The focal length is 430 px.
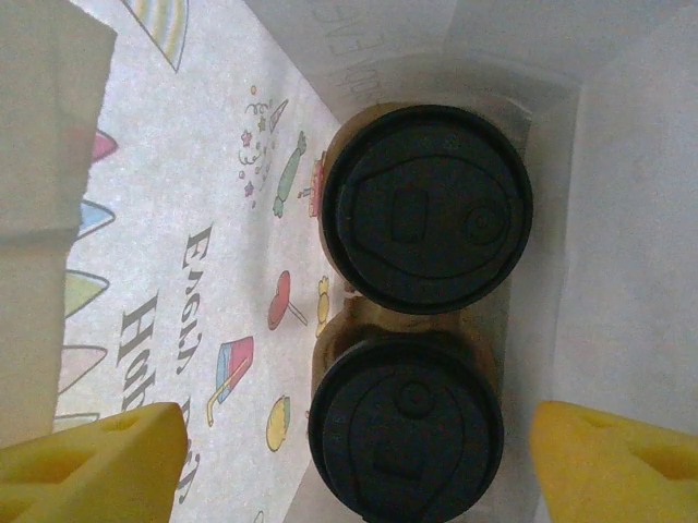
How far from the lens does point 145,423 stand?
8.0cm

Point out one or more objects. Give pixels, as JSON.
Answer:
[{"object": "cups", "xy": [425, 207]}, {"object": "printed bag wall", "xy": [185, 272]}]

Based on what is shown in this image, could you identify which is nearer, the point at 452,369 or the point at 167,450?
the point at 167,450

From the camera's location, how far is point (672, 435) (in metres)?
0.072

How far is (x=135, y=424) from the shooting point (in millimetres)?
79

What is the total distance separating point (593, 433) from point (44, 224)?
0.104m

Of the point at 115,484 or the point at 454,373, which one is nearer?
the point at 115,484

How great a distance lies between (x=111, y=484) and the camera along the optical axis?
6.7cm

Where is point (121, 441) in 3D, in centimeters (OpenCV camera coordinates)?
(-3.9, 3.0, 7.3)

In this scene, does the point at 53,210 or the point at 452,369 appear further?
the point at 452,369

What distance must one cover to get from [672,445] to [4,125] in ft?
0.396

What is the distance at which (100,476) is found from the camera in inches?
2.54

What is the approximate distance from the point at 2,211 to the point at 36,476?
44 millimetres

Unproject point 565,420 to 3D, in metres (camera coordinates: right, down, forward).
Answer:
(0.040, 0.029, 0.079)

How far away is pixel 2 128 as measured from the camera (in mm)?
68

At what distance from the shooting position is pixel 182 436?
0.093 meters

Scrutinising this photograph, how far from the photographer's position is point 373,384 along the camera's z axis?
6.72 inches
